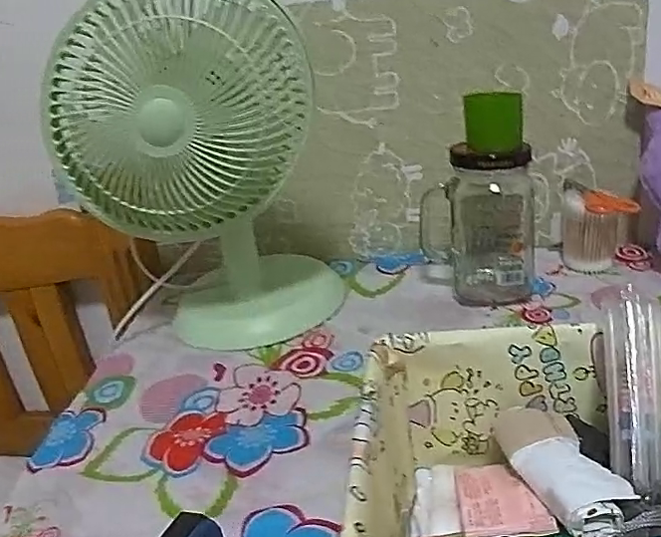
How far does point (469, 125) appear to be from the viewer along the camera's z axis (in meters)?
0.505

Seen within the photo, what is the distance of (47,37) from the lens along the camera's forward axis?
0.634m

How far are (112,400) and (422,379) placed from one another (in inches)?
11.68

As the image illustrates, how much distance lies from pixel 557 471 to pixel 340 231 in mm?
471

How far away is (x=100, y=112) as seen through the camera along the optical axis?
0.425 meters

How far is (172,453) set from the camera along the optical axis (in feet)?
1.352

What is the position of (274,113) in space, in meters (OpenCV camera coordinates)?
(-0.044, -0.112, 0.435)

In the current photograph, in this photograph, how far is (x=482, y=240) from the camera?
0.519m

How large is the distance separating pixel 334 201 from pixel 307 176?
0.137 ft

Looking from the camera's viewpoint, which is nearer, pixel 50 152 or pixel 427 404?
pixel 427 404

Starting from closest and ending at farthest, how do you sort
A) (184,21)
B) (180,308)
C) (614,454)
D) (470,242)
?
(614,454) → (184,21) → (470,242) → (180,308)

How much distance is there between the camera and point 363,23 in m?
0.600

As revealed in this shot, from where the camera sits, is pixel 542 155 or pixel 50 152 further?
pixel 542 155

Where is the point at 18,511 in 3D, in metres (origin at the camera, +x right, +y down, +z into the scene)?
(-0.233, 0.159, 0.374)

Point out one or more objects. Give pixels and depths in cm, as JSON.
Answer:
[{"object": "green desk fan", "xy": [180, 126], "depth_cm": 42.0}, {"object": "cotton swab holder", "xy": [593, 230], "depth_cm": 56.2}, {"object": "green lid", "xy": [493, 125], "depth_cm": 49.4}]

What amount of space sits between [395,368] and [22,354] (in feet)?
2.229

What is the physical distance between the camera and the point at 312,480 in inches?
14.43

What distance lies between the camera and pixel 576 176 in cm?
62.8
